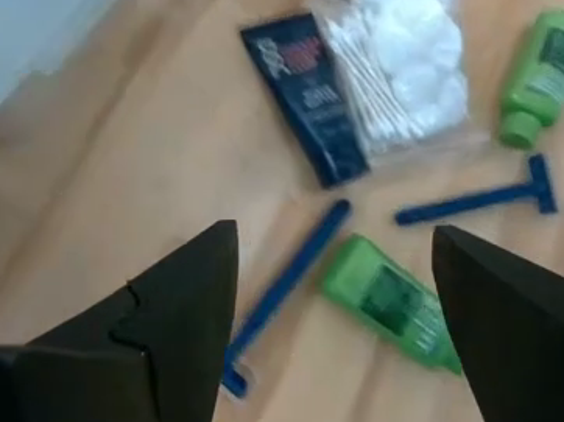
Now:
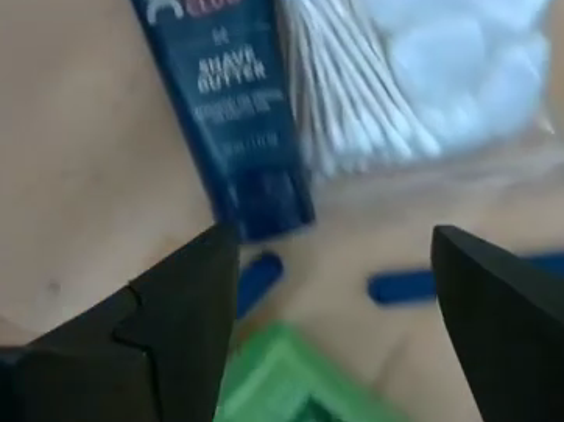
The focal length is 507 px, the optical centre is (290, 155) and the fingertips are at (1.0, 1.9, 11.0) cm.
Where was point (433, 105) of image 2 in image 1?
[417, 110]
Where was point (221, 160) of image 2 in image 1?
[320, 141]
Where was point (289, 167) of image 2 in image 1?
[352, 144]
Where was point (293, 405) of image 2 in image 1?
[375, 270]
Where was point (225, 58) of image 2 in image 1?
[317, 91]
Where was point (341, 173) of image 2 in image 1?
[373, 150]
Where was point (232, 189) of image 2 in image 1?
[327, 154]
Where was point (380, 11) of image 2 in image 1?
[386, 64]
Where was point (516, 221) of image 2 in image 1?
[467, 174]
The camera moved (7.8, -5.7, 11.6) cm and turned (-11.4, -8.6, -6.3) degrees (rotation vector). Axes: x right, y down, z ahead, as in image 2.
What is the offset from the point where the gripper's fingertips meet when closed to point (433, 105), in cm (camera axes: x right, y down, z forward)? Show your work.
In image 1: (417, 110)
Lens distortion: small
With the camera's turn undone = (417, 110) rotated by (11.4, 8.6, 6.3) degrees = (519, 20)
Parallax in x = 519 - 433 = 86 px
Pixels from centre = 519 - 290 = 229 px
Depth = (focal length * move right - pixels from centre * move ahead) / parallax = (507 * 7.8 - 229 * 11.6) / 86 = (3954.6 - 2656.4) / 86 = 1298.2 / 86 = 15.1 cm
Right of the camera = (x - centre x) * depth / focal length = (433 - 290) * 15.1 / 507 = 4.3 cm
Down from the camera = (y - centre y) * depth / focal length = (105 - 155) * 15.1 / 507 = -1.5 cm
Offset = (right, down, depth) - fingertips = (4.3, -1.5, 15.1) - (1.0, 1.9, 11.0) = (3.3, -3.4, 4.1) cm
Between the fingers? no
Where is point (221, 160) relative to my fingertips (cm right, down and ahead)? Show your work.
In image 1: (320, 141)
Lens distortion: small
With the camera's turn undone = (320, 141) rotated by (11.4, 8.6, 6.3) degrees = (407, 45)
Parallax in x = 407 - 221 = 186 px
Pixels from centre = 407 - 290 = 117 px
Depth = (focal length * move right - pixels from centre * move ahead) / parallax = (507 * 7.8 - 117 * 11.6) / 186 = (3954.6 - 1357.2) / 186 = 2597.4 / 186 = 14.0 cm
Right of the camera = (x - centre x) * depth / focal length = (221 - 290) * 14.0 / 507 = -1.9 cm
Down from the camera = (y - centre y) * depth / focal length = (160 - 155) * 14.0 / 507 = 0.1 cm
Offset = (right, down, depth) - fingertips = (-1.9, 0.1, 14.0) - (1.0, 1.9, 11.0) = (-2.9, -1.8, 3.0) cm
Between the fingers? no
